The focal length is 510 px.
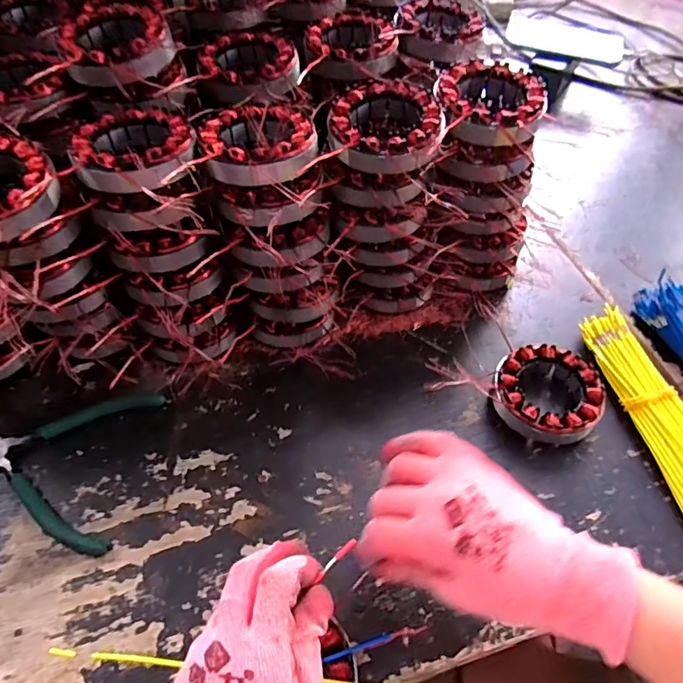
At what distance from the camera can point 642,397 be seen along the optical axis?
0.43 meters

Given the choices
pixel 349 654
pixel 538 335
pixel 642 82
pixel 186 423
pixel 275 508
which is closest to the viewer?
pixel 349 654

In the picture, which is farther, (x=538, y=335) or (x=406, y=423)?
(x=538, y=335)

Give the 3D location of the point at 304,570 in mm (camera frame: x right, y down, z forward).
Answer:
(-20, 126, 281)

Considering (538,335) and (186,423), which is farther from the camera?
(538,335)

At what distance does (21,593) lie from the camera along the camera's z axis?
0.34m

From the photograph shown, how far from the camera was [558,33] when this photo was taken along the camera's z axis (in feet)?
2.56

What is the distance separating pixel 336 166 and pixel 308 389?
0.623ft

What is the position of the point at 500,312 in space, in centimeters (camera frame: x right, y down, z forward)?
(16.0, -2.9, 51.1)

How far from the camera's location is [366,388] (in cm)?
45.3

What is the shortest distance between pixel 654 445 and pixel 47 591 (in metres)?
0.46

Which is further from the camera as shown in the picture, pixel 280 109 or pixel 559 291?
pixel 559 291

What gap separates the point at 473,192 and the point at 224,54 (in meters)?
0.26

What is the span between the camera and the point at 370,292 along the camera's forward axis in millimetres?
490

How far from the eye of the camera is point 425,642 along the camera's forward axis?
0.33m

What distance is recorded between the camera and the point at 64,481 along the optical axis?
39.4cm

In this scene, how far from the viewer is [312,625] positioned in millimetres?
277

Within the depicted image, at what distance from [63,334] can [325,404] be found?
22.6 cm

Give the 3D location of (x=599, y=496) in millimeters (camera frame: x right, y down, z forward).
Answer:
(201, 121, 395)

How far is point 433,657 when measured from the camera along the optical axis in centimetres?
32.2

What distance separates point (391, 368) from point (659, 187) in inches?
17.76

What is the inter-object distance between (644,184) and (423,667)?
0.61m

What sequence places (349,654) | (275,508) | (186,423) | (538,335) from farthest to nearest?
(538,335) → (186,423) → (275,508) → (349,654)
